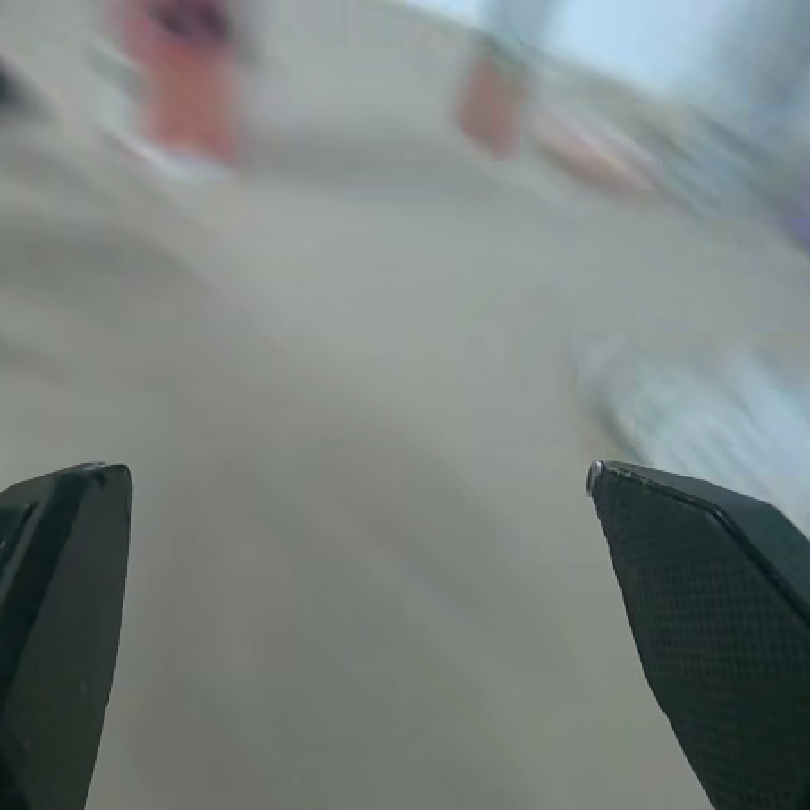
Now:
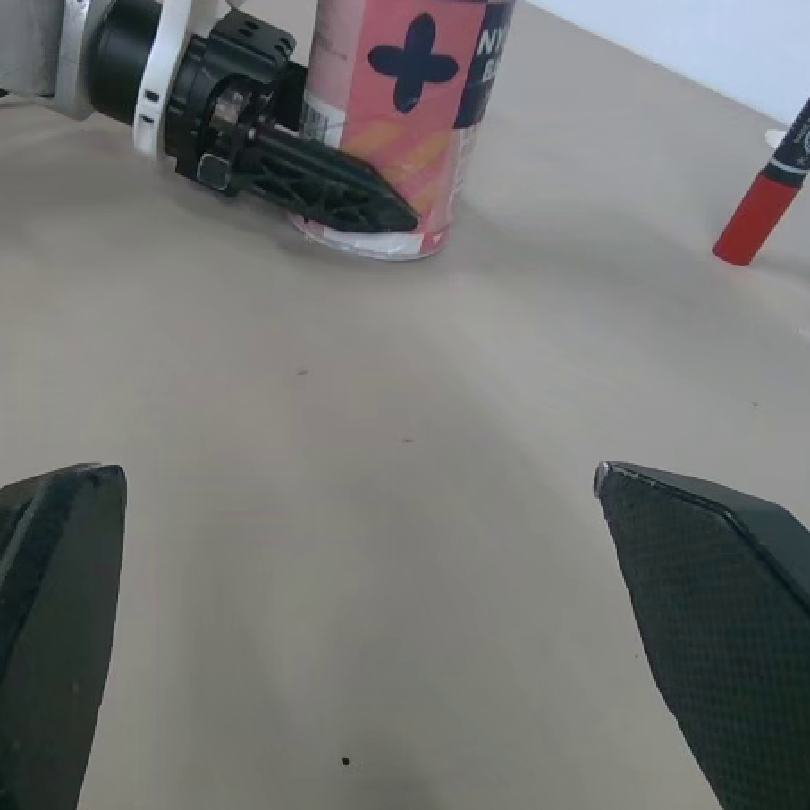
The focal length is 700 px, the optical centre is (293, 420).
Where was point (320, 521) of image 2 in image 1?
[244, 376]
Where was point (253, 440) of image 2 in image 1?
[184, 335]
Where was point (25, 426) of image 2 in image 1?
[10, 344]
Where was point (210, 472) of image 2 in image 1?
[157, 357]
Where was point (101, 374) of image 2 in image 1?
[57, 306]
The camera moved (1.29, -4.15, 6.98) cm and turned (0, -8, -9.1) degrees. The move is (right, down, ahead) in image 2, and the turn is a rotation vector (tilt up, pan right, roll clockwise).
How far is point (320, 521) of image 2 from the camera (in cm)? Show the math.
Same point in image 1: (244, 376)
Lens distortion: small
With the camera's turn undone = (244, 376) rotated by (0, 8, 9.1) degrees = (349, 377)
Shift in y = 377 - 521 = -144 px
Pixels from centre = 377 - 420 = -43 px
Depth = (focal length * move down - pixels from centre * move ahead) / shift = (700 * (-4.15) - (-43) * 6.98) / (-144) = (-2905 - (-300.14)) / (-144) = -2604.86 / (-144) = 18.1 cm
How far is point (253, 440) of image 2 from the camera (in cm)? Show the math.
Same point in image 1: (184, 335)
Lens distortion: small
With the camera's turn undone = (184, 335) rotated by (0, 8, 9.1) degrees = (297, 328)
Shift in y = 328 - 440 = -112 px
Pixels from centre = 328 - 420 = -92 px
Depth = (focal length * move down - pixels from centre * move ahead) / shift = (700 * (-4.15) - (-92) * 6.98) / (-112) = (-2905 - (-642.16)) / (-112) = -2262.84 / (-112) = 20.2 cm
